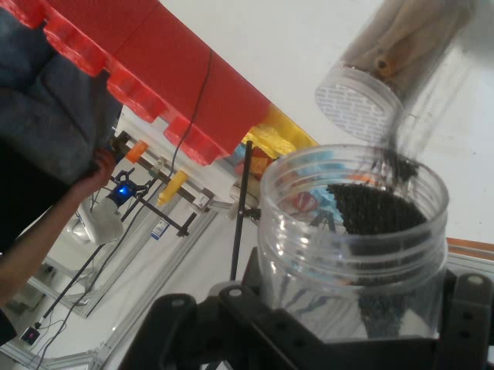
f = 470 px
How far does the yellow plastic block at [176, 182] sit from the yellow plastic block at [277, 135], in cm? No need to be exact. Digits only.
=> 115
